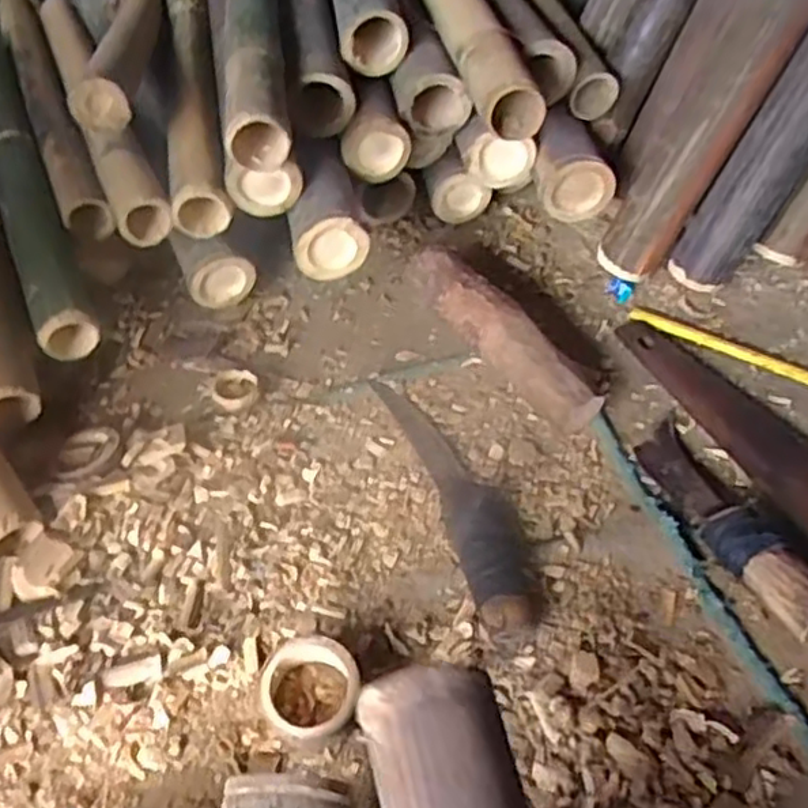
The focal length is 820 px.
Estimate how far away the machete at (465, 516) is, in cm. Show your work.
Opposite edges: (390, 386), (507, 636)
Actual span ~ 24.4 cm
Span in pixels = sqrt((507 - 390)**2 + (636 - 386)**2) = 276 px
Distance = focal length * actual span / span in pixels = 820 * 24.4 / 276 = 72.5 cm
